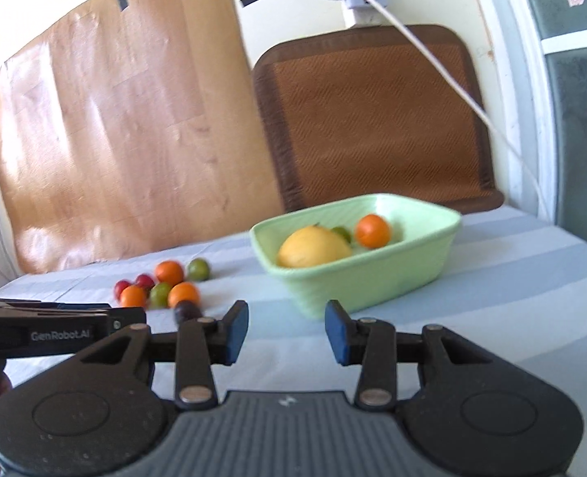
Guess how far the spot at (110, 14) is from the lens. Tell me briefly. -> Maybe 396 millimetres.
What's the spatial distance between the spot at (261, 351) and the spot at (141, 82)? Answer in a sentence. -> I get 508 millimetres.
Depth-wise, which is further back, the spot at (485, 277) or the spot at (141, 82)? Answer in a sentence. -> The spot at (141, 82) is further away.
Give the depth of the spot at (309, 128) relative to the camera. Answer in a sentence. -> I'd say 457 millimetres.
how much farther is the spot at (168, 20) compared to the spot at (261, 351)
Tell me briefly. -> Something like 196 millimetres.
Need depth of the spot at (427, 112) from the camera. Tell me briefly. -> 435 millimetres.
